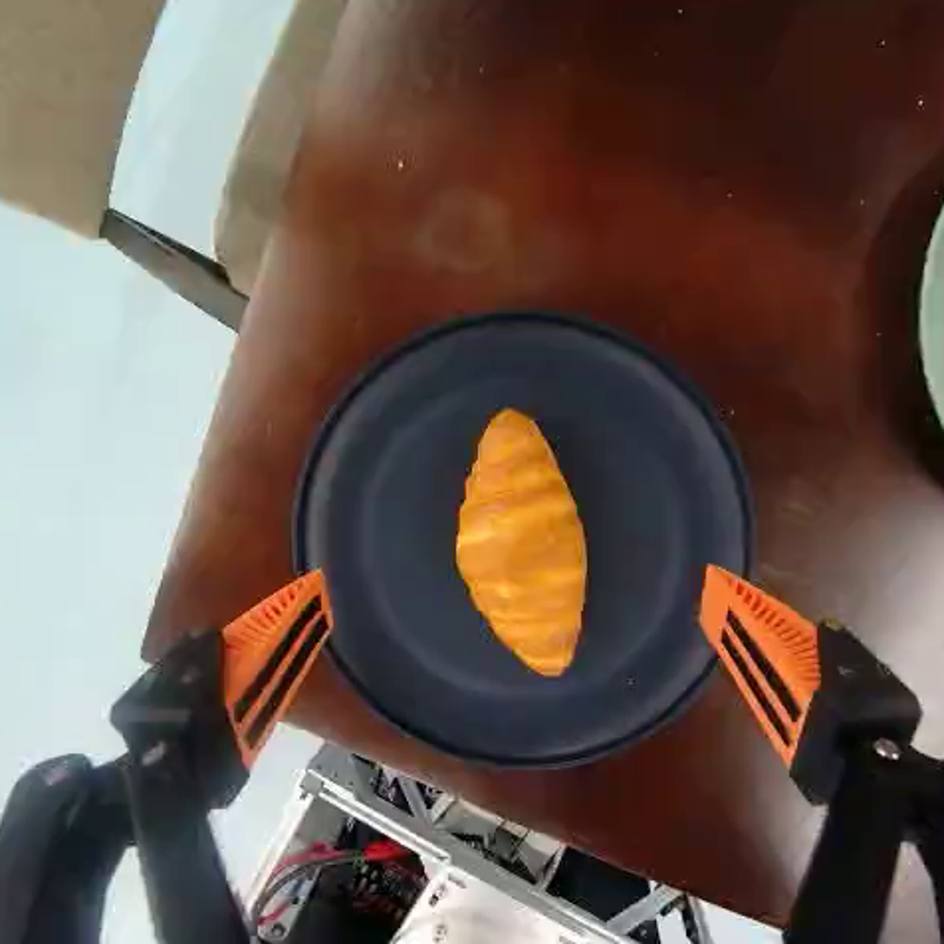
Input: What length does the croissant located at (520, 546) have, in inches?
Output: 5.1 in
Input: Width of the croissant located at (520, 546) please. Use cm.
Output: 6.6 cm
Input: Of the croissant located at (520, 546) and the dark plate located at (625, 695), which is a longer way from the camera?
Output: the dark plate
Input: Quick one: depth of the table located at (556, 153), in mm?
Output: 259 mm
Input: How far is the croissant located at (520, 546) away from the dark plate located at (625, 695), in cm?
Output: 11.7 cm
